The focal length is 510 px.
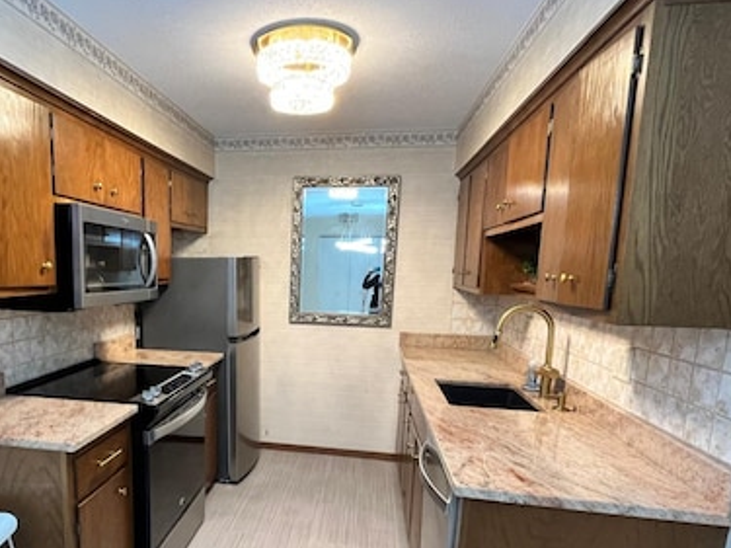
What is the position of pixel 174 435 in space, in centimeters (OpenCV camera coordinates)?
(-88, 75, 215)

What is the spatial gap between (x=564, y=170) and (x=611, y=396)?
0.87m

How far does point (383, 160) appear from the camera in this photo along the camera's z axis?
3.91 metres

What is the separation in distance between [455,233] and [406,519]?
2006 mm

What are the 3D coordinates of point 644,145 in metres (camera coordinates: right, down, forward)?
(0.64, -0.29, 1.43)

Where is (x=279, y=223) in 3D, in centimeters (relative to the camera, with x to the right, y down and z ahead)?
(-68, -37, 389)

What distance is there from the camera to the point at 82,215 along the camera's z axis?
6.33 feet

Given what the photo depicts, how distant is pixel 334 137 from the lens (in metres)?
3.87

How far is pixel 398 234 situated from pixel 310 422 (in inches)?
62.0

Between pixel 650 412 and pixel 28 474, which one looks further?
pixel 650 412

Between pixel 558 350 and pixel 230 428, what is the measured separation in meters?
1.93

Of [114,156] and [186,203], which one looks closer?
[114,156]

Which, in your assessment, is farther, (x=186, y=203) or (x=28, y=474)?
(x=186, y=203)

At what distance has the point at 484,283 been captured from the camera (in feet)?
9.44

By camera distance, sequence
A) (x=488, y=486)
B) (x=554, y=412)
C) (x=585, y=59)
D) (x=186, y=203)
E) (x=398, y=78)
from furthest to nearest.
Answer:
(x=186, y=203) > (x=398, y=78) > (x=554, y=412) > (x=585, y=59) > (x=488, y=486)

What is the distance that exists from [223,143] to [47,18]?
6.70 feet

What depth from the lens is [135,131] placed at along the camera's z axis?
8.30ft

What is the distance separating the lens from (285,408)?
390 cm

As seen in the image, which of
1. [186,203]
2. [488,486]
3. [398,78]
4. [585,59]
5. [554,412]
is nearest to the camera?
[488,486]

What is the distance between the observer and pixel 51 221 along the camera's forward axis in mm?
1858

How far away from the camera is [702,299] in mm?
1421

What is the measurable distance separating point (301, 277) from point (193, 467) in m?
1.80

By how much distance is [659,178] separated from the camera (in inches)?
56.3
